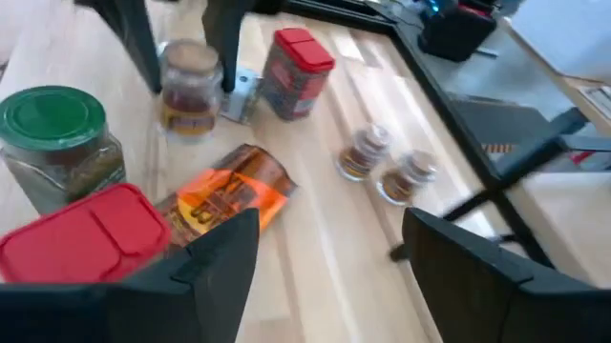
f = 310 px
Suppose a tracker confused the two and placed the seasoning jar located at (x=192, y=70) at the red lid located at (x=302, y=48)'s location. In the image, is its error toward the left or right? right
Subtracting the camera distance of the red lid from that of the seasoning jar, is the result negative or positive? negative
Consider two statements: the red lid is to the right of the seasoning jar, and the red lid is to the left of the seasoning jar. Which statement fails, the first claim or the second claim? the second claim
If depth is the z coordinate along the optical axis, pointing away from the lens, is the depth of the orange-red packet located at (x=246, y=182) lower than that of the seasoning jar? no
